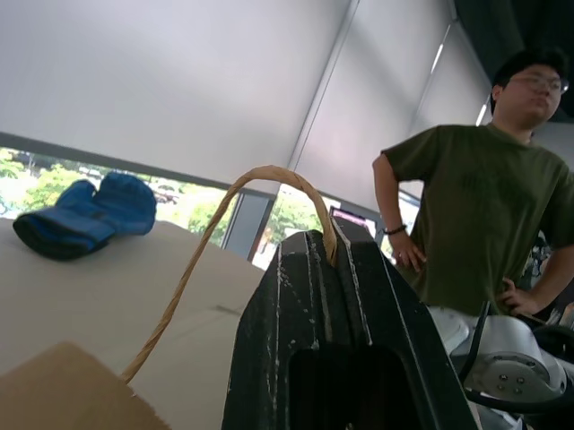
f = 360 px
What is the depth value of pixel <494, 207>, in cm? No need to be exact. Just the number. 104
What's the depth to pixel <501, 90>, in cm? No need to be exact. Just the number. 107
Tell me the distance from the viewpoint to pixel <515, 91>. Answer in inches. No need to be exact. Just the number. 40
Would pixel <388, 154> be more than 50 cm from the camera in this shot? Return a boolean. true
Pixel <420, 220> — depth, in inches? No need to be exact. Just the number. 46
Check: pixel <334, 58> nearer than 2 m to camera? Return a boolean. true
